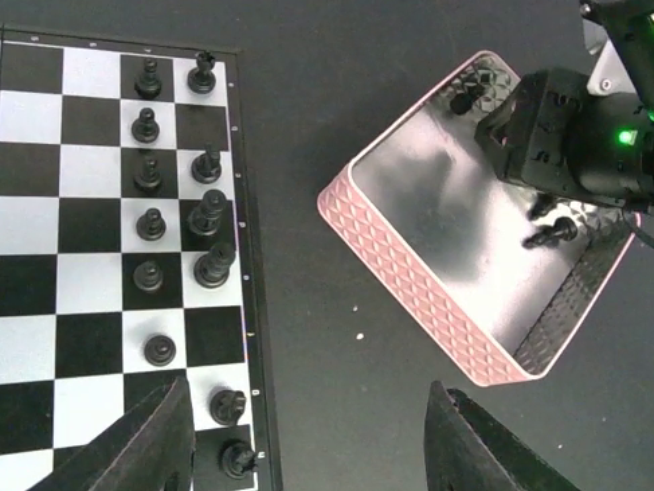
To get my fingers lined up with the pink tin at pixel [414, 261], which way and how far do I move sideways?
A) left: 5.8 cm B) right: 5.8 cm
Answer: B
How far does the TCP still need to travel forward to reach the level of the pink tin at pixel [414, 261]?
A) 5.1 cm B) 10.1 cm C) 20.0 cm D) 39.6 cm
Answer: C
